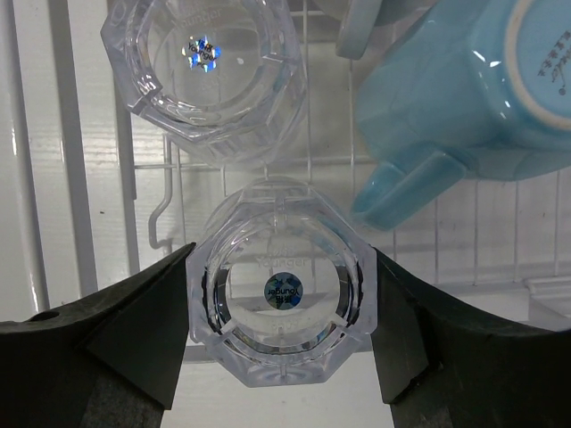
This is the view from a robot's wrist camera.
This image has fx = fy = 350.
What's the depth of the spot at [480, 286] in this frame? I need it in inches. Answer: 10.7 inches.
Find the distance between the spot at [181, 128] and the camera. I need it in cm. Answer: 12.2 centimetres.
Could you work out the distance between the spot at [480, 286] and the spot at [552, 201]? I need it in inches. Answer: 3.3 inches.
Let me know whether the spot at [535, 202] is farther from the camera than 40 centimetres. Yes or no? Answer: No.
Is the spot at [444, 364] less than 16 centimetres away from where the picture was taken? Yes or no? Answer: Yes.
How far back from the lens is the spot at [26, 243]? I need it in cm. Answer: 25.2 centimetres.
